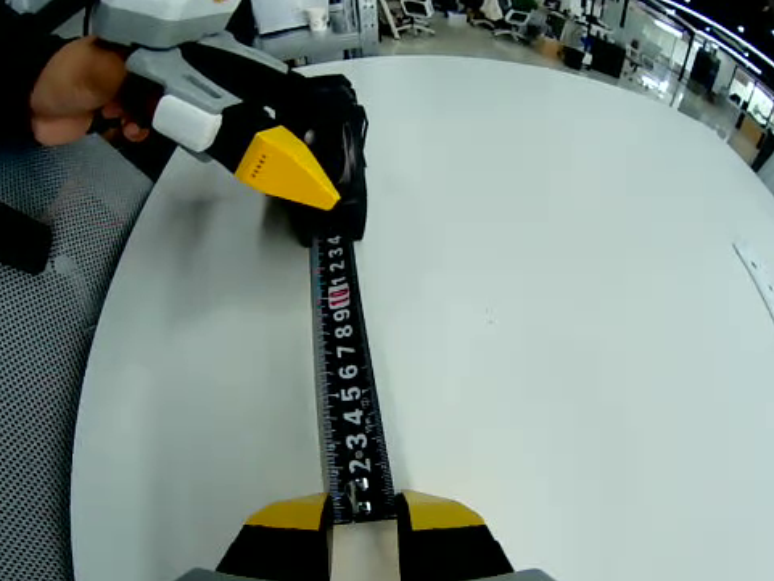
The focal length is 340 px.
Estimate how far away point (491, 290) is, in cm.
17.0
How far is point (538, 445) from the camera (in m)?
0.129
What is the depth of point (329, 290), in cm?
16.0
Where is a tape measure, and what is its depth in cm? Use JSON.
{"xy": [354, 457], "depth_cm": 12.1}
